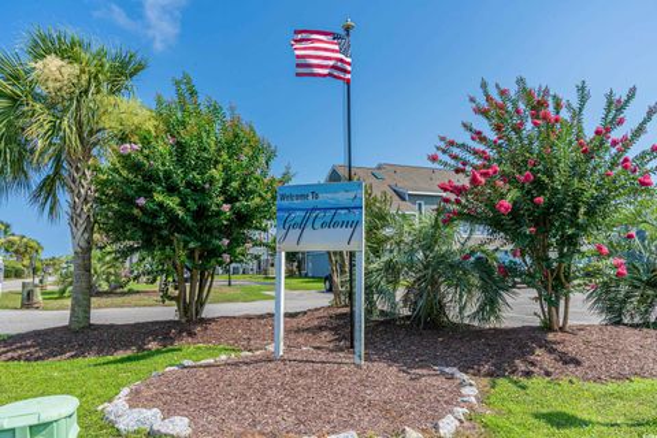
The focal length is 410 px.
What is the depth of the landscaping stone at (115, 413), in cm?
352.7
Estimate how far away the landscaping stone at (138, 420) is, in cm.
327.3
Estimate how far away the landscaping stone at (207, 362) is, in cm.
501.6
